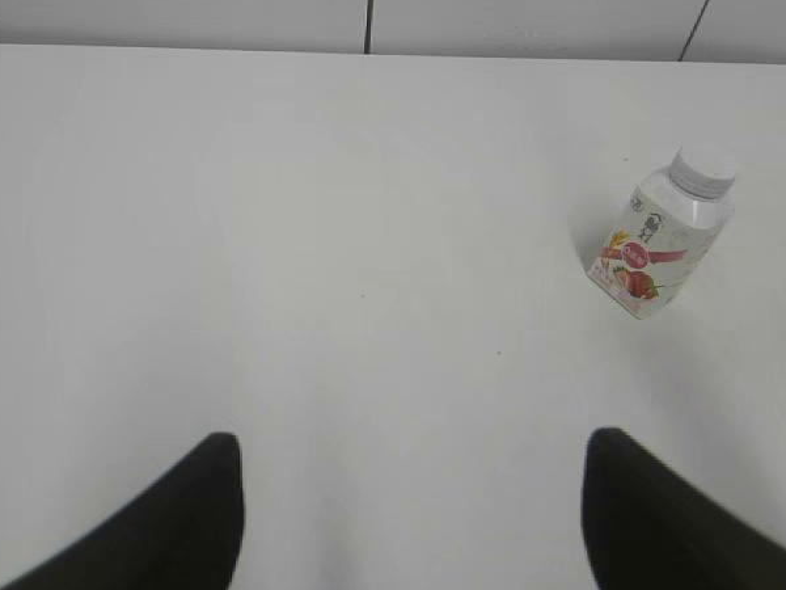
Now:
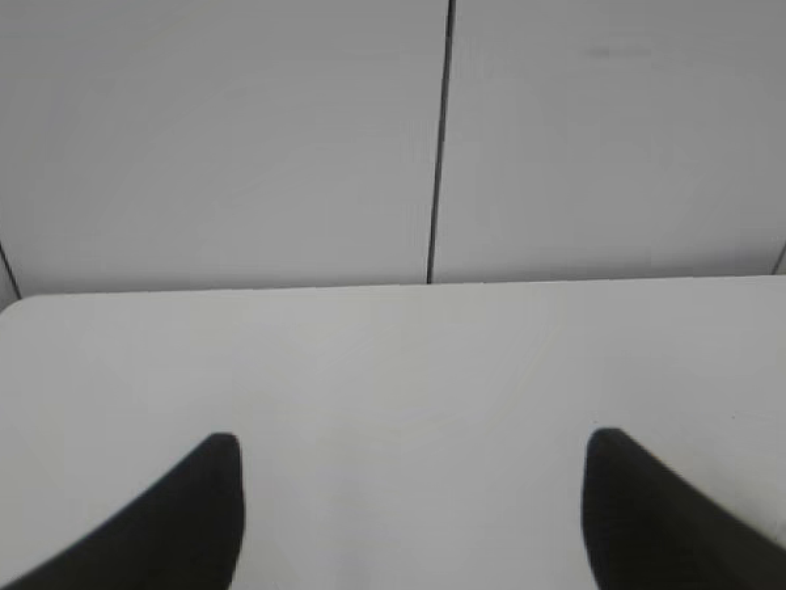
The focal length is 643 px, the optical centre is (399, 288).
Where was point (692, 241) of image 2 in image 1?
[609, 26]
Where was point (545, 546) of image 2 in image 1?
[449, 236]
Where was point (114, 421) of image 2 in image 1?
[74, 139]
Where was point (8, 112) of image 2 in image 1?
out of view
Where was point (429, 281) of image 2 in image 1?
[366, 51]
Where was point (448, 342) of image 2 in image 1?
[381, 98]
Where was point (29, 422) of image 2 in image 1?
out of view
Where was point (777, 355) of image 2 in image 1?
[664, 120]
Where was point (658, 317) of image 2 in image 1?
[569, 88]
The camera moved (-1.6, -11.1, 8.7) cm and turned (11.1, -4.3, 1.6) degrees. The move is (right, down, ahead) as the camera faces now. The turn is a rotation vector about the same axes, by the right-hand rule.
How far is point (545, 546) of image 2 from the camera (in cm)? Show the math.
In image 1: (449, 236)
Lens distortion: small
Corrected for the turn = (449, 236) rotated by (-11.1, 4.3, -1.6) degrees = (499, 359)
Shift in y = 359 - 546 = -187 px
Pixels from centre = 359 - 288 = 71 px
Depth = (focal length * move down - pixels from centre * move ahead) / shift = (643 * (-11.1) - 71 * 8.7) / (-187) = (-7137.3 - 617.7) / (-187) = -7755 / (-187) = 41.5 cm
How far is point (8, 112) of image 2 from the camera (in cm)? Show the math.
In image 1: out of view, so can't triangulate
Estimated depth ≈ 53.1 cm
